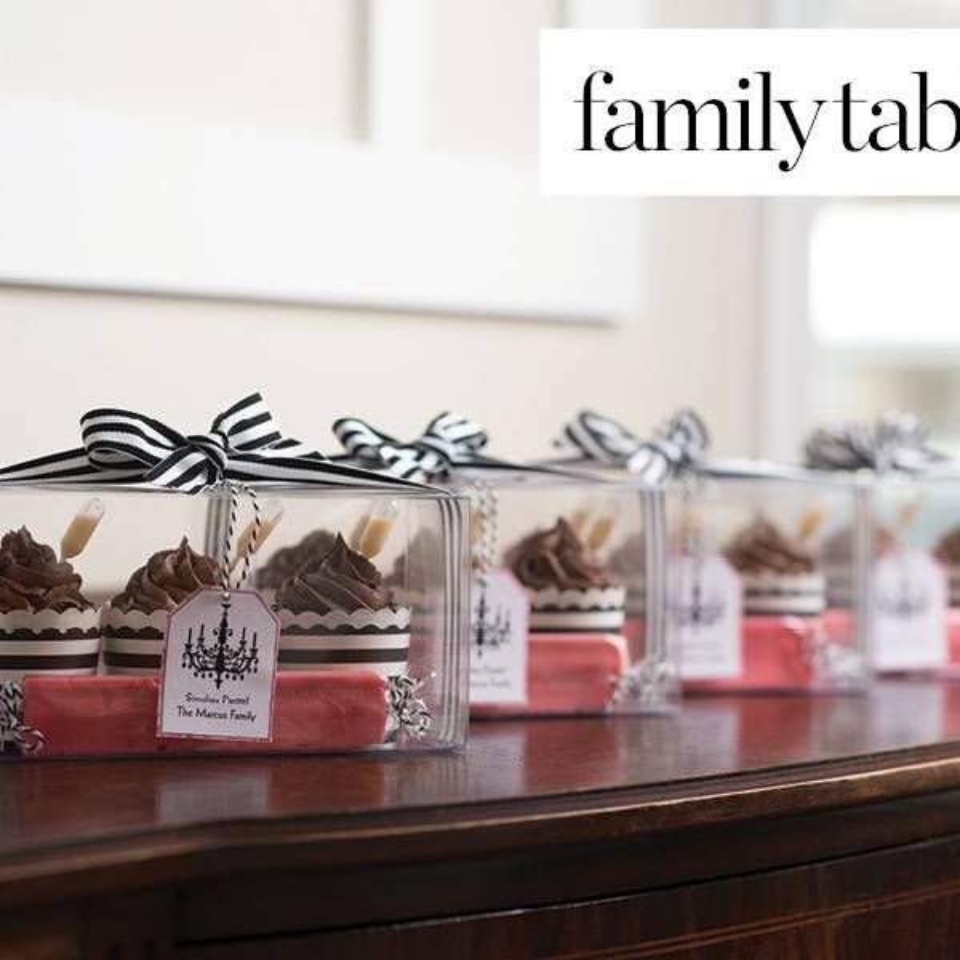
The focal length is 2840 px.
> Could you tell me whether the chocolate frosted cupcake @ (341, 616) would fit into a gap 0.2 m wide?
yes
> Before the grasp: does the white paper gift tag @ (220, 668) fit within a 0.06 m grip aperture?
yes
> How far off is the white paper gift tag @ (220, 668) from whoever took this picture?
1.2 m
